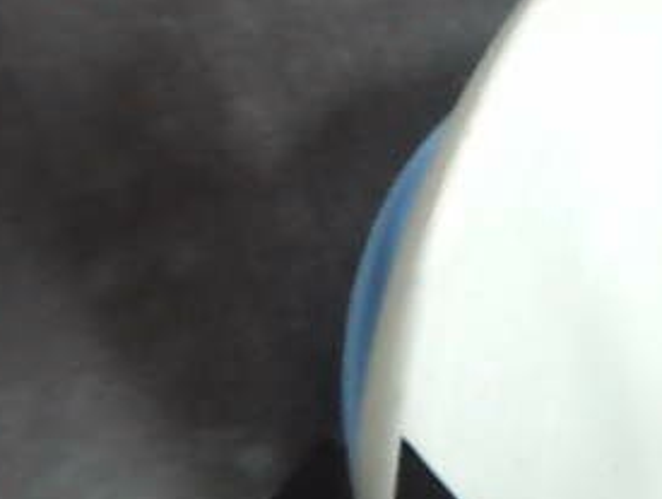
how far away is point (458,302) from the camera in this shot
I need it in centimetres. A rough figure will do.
13 centimetres
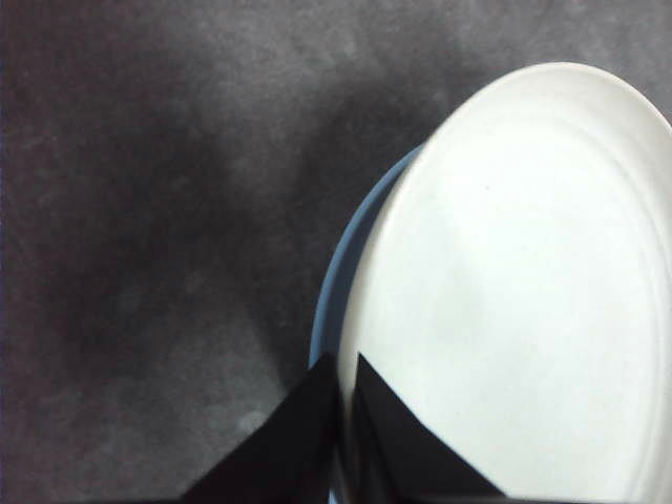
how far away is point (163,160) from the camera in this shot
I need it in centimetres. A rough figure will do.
17 centimetres
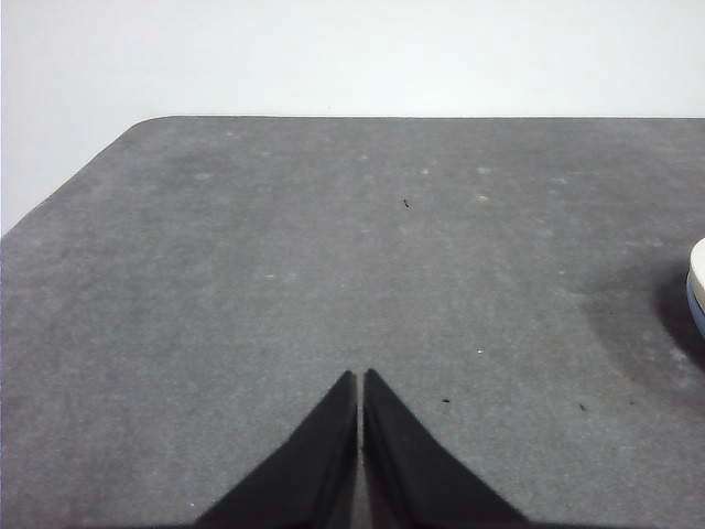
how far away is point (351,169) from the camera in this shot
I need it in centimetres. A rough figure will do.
55 centimetres
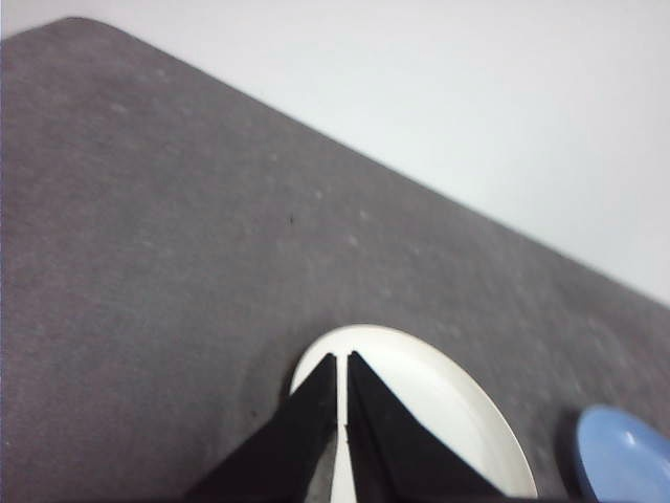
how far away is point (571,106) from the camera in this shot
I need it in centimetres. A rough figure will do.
71 centimetres
